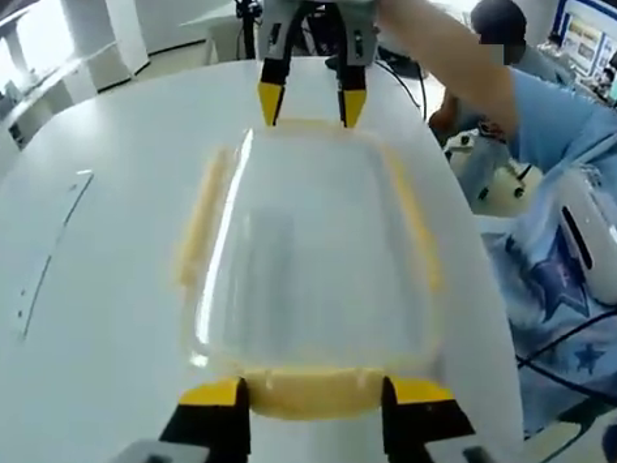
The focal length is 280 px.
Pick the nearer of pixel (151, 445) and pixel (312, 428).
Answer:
Pixel (151, 445)
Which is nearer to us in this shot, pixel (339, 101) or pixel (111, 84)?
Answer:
Pixel (339, 101)
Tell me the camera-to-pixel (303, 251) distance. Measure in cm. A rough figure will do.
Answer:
About 24 centimeters
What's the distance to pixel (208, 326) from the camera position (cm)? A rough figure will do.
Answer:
About 21 centimeters
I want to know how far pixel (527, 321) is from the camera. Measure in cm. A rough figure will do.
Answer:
About 26 centimeters
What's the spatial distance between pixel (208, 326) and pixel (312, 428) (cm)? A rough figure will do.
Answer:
About 12 centimeters
